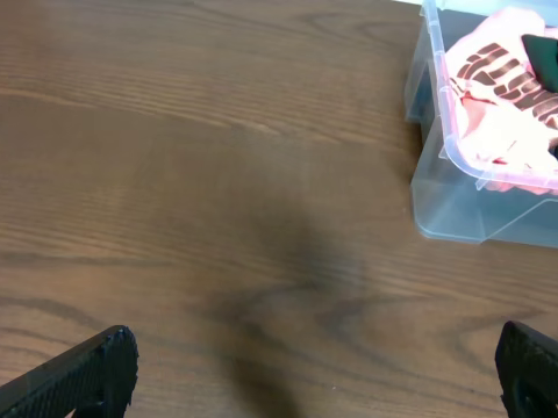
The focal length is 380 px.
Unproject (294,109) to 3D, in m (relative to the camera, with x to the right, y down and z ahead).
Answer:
(0.021, -0.125, 0.476)

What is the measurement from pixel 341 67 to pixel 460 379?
0.41 m

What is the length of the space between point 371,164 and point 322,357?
0.22 m

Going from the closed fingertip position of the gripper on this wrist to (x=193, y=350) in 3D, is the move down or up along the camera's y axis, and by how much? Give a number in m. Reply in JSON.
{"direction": "down", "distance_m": 0.084}

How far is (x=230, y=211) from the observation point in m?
0.39

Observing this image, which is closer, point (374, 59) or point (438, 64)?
point (438, 64)

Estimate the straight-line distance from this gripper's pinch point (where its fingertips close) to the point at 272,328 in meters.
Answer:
0.25

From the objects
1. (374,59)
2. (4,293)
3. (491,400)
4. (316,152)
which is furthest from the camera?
(374,59)

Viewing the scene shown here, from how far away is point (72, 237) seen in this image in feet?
1.22

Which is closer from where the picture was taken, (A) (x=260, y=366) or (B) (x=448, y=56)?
(A) (x=260, y=366)

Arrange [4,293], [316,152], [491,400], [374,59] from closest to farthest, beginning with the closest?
[491,400]
[4,293]
[316,152]
[374,59]

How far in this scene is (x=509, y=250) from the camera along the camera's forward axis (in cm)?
38.1

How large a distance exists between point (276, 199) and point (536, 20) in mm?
322

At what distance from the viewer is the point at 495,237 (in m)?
0.38

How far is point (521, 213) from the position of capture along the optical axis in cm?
32.5

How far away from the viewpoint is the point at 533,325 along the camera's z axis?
33.8 cm

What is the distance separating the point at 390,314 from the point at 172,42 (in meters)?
0.46

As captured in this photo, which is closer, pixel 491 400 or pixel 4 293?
pixel 491 400

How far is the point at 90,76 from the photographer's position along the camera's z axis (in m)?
0.49

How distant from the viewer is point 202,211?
39.1 centimetres

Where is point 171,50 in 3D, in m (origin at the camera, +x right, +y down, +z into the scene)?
(-0.146, -0.217, 0.526)

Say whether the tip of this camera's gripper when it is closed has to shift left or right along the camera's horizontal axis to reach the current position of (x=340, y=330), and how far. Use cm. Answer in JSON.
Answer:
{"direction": "right", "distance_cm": 4.8}

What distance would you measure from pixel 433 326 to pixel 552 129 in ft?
0.65

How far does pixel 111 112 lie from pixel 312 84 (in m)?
0.25

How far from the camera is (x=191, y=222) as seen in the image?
384 millimetres

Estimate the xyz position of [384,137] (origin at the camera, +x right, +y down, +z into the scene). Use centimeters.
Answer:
(13.0, -8.8, 45.8)

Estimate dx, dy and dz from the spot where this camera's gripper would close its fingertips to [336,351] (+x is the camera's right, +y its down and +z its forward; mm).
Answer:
(43, 89, 227)
